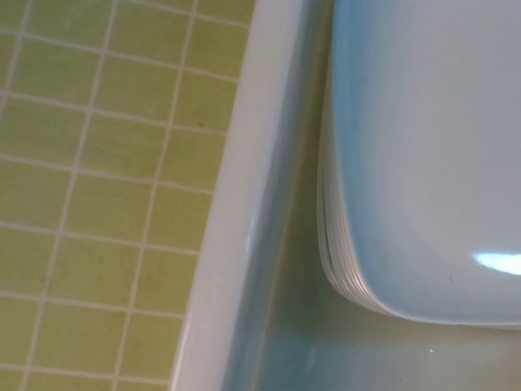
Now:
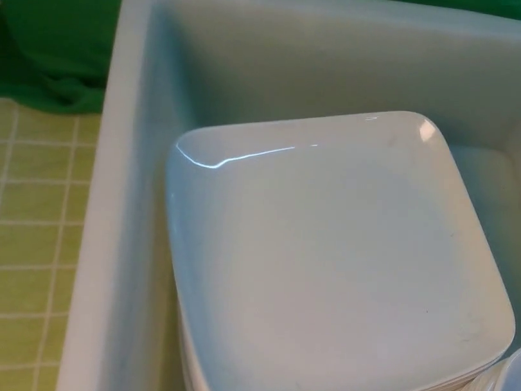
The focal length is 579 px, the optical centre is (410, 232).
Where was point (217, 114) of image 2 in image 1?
out of view
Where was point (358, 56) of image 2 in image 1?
out of view
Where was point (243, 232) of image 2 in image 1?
[415, 78]
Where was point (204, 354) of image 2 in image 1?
[357, 224]
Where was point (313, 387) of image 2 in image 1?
[467, 288]
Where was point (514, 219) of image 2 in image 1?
out of view
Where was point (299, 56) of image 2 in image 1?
out of view
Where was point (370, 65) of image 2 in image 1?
out of view
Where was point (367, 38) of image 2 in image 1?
out of view
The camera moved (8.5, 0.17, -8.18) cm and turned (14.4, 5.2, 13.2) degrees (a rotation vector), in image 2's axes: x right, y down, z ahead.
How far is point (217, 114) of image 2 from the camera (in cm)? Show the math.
Match in image 1: out of view, so can't triangulate
Depth ≈ 51.9 cm
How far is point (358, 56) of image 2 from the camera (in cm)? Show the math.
Match in image 1: out of view, so can't triangulate
Depth ≈ 49.2 cm
